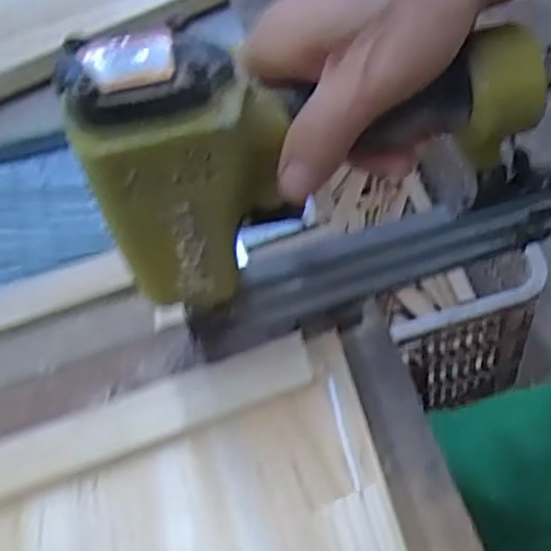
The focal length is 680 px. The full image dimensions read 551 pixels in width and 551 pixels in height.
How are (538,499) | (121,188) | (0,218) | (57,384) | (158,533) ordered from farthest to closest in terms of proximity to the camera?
(0,218) > (538,499) > (57,384) > (158,533) > (121,188)

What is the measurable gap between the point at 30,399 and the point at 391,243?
20.0 centimetres

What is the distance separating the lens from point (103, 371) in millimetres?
373

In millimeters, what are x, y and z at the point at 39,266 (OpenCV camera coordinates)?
(-143, -6, 435)

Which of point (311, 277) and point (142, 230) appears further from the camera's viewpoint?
point (311, 277)

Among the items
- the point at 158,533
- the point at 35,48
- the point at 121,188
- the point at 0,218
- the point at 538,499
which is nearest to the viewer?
the point at 121,188

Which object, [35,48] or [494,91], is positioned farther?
[35,48]

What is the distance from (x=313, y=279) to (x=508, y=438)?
8.04 inches

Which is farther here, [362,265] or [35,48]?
[35,48]

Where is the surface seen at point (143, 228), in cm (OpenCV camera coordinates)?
(-4.7, -1.8, 25.3)

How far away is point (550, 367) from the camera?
3.351 ft

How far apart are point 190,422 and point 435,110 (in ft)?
0.620

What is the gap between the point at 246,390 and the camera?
1.148 feet

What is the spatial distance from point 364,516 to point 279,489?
69mm

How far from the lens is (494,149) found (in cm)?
30.5

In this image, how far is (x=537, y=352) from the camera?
1.033 metres

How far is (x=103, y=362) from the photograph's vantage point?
378mm

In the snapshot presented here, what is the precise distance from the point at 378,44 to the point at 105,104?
9.5cm

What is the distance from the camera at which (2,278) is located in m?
0.439

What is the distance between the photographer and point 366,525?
0.881ft

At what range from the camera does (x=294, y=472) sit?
0.333m

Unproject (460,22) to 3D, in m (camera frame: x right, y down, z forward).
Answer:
(0.068, -0.093, 0.239)
